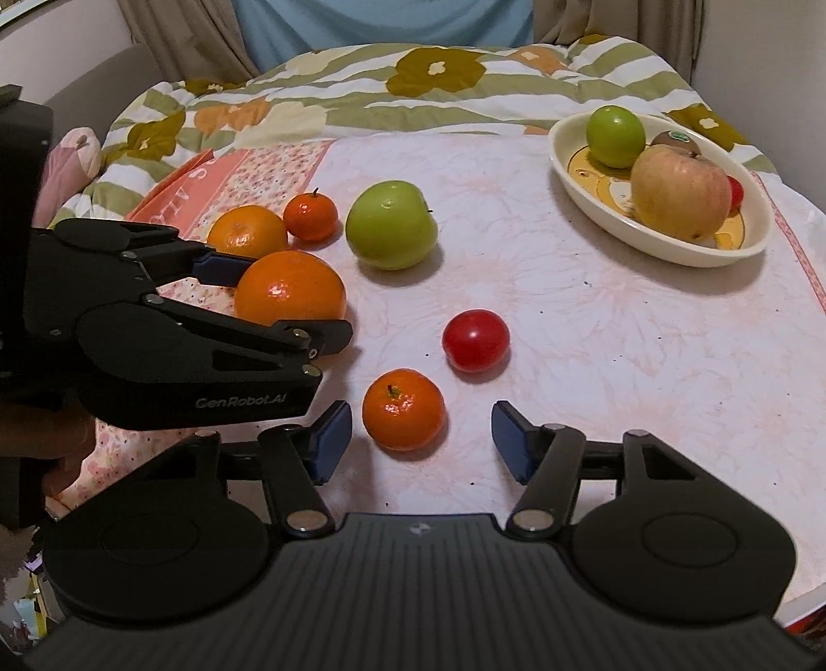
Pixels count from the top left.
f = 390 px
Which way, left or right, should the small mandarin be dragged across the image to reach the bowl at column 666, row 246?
right

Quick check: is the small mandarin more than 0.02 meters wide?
yes

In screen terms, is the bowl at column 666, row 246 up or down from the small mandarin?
up

